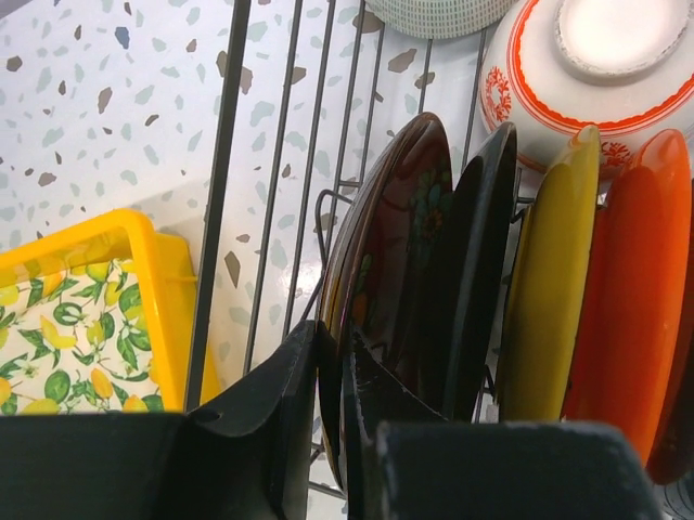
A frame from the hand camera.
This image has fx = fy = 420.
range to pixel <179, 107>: 32.7 cm
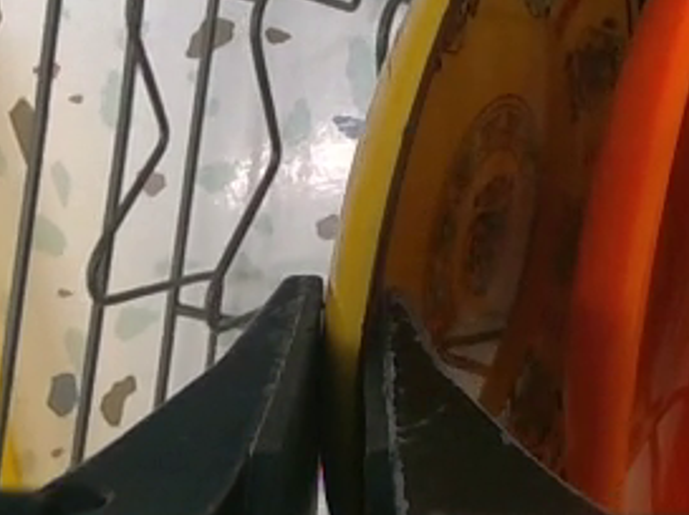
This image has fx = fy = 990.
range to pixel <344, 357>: 11.6 cm
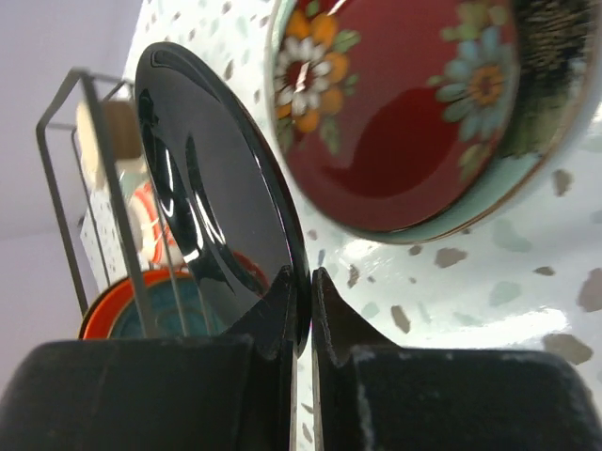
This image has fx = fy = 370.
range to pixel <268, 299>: 10.7 cm
